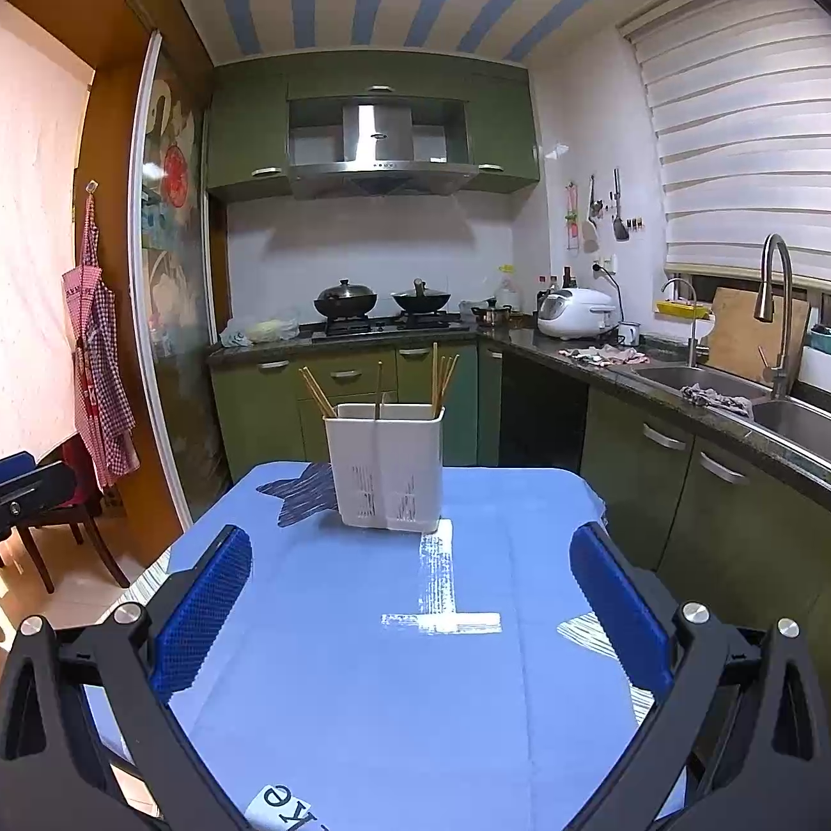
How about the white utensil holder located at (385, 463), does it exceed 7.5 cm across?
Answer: Yes
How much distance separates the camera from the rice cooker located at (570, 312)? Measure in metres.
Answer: 1.44 m
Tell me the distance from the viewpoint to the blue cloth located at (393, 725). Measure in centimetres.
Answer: 25 cm
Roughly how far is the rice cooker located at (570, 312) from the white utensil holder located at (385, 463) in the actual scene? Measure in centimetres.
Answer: 128 cm
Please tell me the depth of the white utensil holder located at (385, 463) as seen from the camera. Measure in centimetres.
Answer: 48 cm
